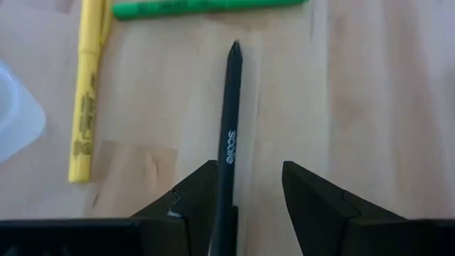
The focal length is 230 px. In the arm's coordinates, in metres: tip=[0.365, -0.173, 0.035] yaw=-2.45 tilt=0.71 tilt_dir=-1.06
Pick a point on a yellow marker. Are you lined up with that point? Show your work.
Yellow marker: pixel (87, 92)
Going straight down, the gripper lands at: (240, 178)
Error right in the picture ≈ -0.089 m
Error up in the picture ≈ 0.045 m
Picture right, in the arm's axes = (cos(yaw), sin(yaw)) = (cos(-2.45), sin(-2.45)) = (-0.770, -0.638)
Picture up, in the arm's axes = (-sin(yaw), cos(yaw)) = (0.638, -0.770)
Move = error right × picture right + error up × picture up = -0.089 × (-0.770, -0.638) + 0.045 × (0.638, -0.770) = (0.097, 0.022) m
Target = tip + move = (0.365, -0.173) + (0.097, 0.022) = (0.462, -0.151) m
Length of the move = √(0.097² + 0.022²) = 0.099 m
Lined up (within 0.02 m)? 0.099 ≥ 0.02, so no
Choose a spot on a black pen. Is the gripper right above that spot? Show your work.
Black pen: pixel (227, 142)
Going straight down, the gripper lands at: (240, 178)
Error right in the picture ≈ -0.009 m
Error up in the picture ≈ 0.019 m
Picture right, in the arm's axes = (cos(yaw), sin(yaw)) = (cos(-2.45), sin(-2.45)) = (-0.770, -0.638)
Picture up, in the arm's axes = (-sin(yaw), cos(yaw)) = (0.638, -0.770)
Move = error right × picture right + error up × picture up = -0.009 × (-0.770, -0.638) + 0.019 × (0.638, -0.770) = (0.019, -0.009) m
Target = tip + move = (0.365, -0.173) + (0.019, -0.009) = (0.384, -0.182) m
Length of the move = √(0.019² + (-0.009)²) = 0.021 m
Lined up (within 0.02 m)? 0.021 ≥ 0.02, so no
